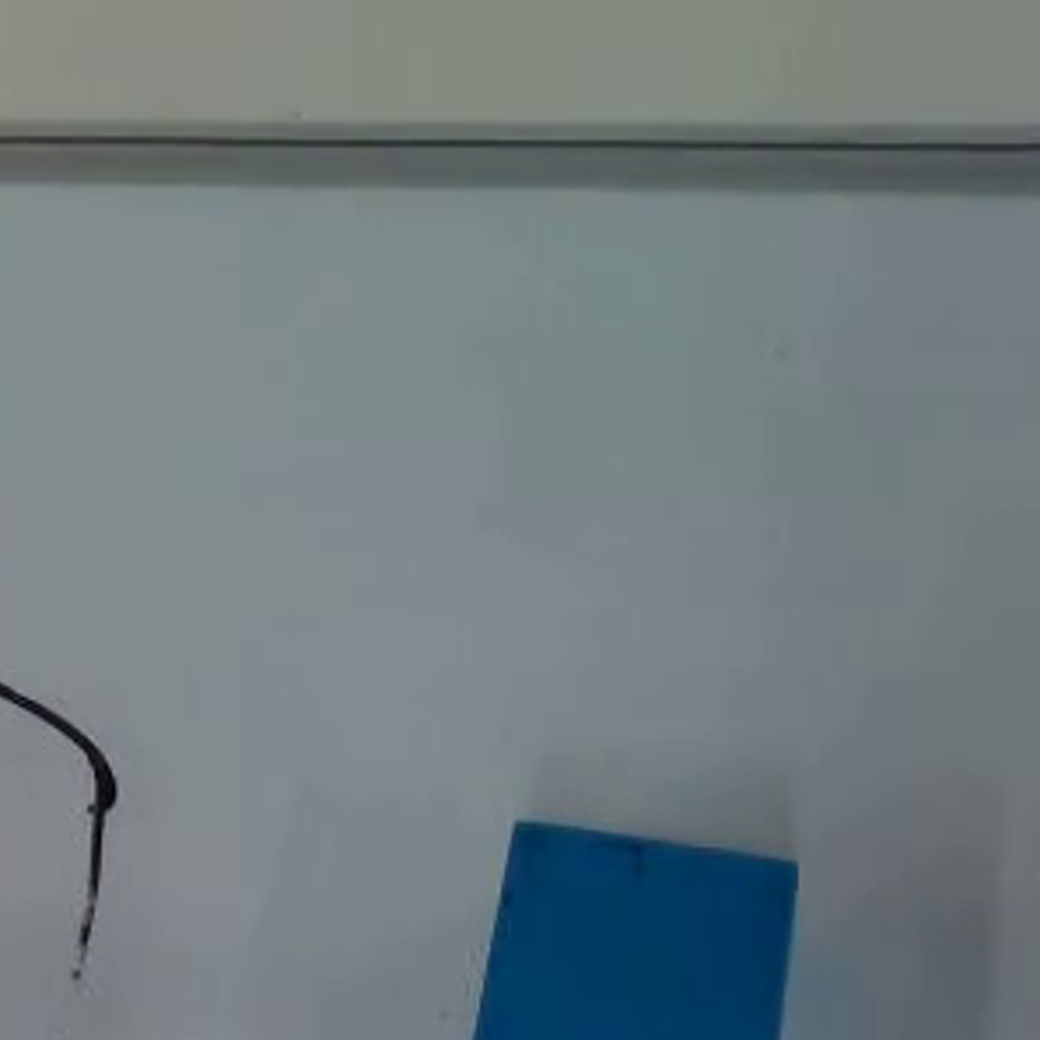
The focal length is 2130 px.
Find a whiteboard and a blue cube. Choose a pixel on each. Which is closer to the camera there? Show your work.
Whiteboard: pixel (428, 512), depth ≈ 45.2 cm
Blue cube: pixel (639, 961), depth ≈ 35.3 cm
Depths: 35.3 < 45.2
Answer: blue cube
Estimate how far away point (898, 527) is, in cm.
43.7
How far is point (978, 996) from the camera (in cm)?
39.3
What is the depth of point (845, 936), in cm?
40.1
